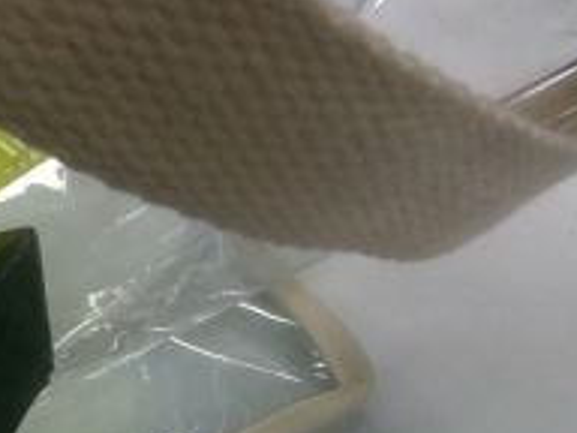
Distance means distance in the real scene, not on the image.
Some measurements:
1. Q: distance between the spot at x=305, y=166 and the spot at x=265, y=290? Reply in plain English.
Straight line: 145 millimetres.
2. Q: distance between the spot at x=7, y=272 and the spot at x=52, y=269? Reply in plain English.
Straight line: 121 millimetres.
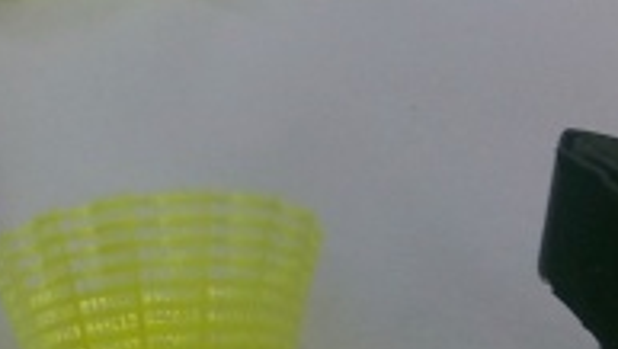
3. Q: distance between the spot at x=497, y=219 and the spot at x=555, y=324? Reply in plain English.
Straight line: 32 millimetres.
4. Q: distance between the spot at x=481, y=36 and the spot at x=443, y=72? Reply in plain English.
Straight line: 28 millimetres.
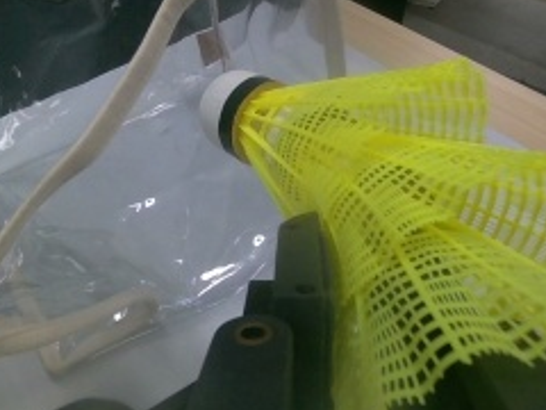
5. Q: distance between the spot at x=267, y=299 and the spot at x=183, y=361? Reply in plain English.
Straight line: 231 millimetres.
6. Q: distance between the spot at x=317, y=315 and the spot at x=449, y=304? Reply in plain English.
Straight line: 20 millimetres.
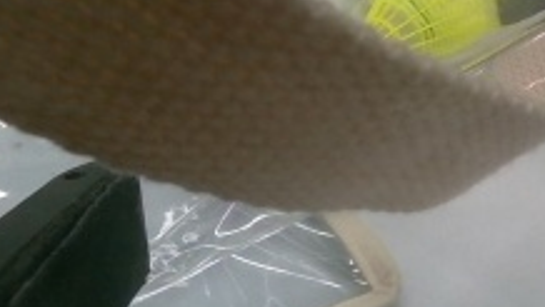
7. Q: distance between the spot at x=151, y=96 and the spot at x=173, y=298? Reply in plain English.
Straight line: 134 millimetres.
8. Q: distance between the spot at x=136, y=18 and the spot at x=91, y=56? Reply in plain English.
Straight line: 5 millimetres.
